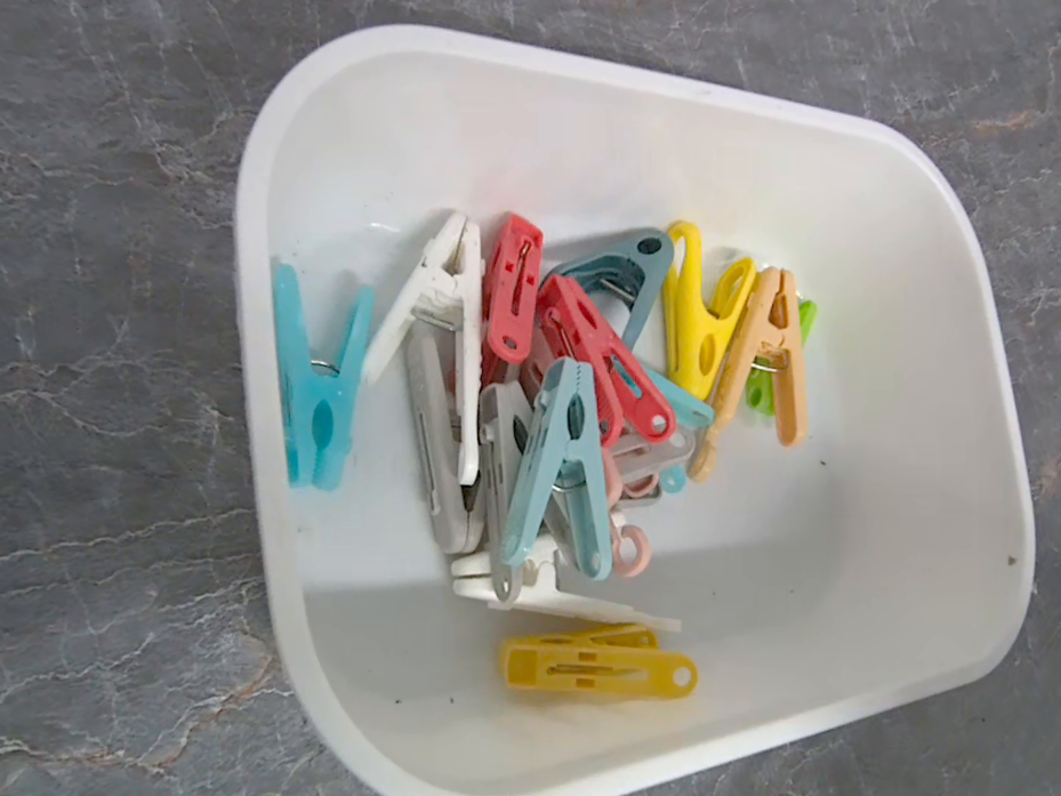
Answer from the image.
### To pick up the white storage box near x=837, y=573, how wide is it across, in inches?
For the white storage box near x=837, y=573, the width is 6.4 in.

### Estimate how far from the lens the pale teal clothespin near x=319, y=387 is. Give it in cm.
The pale teal clothespin near x=319, y=387 appears at a camera distance of 20.1 cm.

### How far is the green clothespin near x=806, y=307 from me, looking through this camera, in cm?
The range from the camera to the green clothespin near x=806, y=307 is 29.4 cm.

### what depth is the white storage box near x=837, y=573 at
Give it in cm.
The white storage box near x=837, y=573 appears at a camera distance of 28.5 cm.

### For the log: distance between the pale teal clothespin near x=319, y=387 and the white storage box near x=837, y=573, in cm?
In the real scene, the pale teal clothespin near x=319, y=387 and the white storage box near x=837, y=573 are separated by 20.2 cm, point to point.

